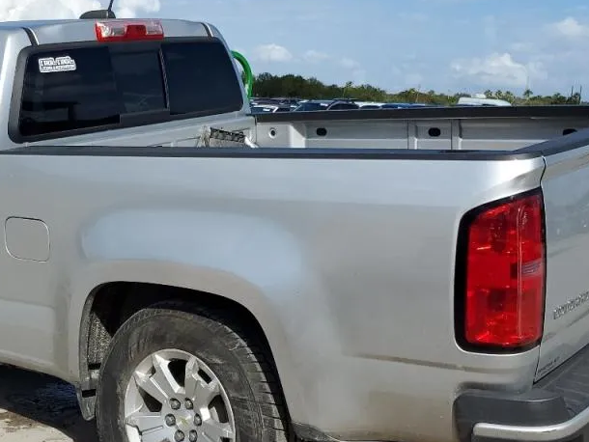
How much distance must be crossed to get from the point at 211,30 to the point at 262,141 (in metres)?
0.69

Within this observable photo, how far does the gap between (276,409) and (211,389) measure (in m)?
0.28

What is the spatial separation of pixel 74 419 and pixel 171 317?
1.57 m

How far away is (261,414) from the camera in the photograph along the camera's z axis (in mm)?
3357

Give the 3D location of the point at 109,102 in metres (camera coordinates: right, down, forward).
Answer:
(-0.87, -0.56, 4.57)

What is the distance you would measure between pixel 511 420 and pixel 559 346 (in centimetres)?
40

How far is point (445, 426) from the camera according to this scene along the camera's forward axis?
3.07 meters

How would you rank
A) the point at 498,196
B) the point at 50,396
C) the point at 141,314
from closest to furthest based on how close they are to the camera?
the point at 498,196
the point at 141,314
the point at 50,396

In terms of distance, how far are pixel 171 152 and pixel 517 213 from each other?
128 cm

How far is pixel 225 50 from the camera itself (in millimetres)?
5468

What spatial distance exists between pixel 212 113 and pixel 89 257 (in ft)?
5.64

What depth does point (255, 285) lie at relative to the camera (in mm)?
3261

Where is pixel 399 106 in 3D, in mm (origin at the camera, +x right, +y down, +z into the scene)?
(573, -634, 5548)

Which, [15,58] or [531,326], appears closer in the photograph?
[531,326]

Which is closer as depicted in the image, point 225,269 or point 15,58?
point 225,269

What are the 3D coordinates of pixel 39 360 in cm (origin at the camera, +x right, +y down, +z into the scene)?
(-107, 59, 404)

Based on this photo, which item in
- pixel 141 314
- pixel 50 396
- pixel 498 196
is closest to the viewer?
pixel 498 196

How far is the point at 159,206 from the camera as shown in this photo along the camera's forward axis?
139 inches

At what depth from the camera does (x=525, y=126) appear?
4970 mm

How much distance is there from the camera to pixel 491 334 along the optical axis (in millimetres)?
2952

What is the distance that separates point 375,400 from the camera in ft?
10.3

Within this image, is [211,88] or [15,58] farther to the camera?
[211,88]

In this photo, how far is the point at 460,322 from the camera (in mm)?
2968
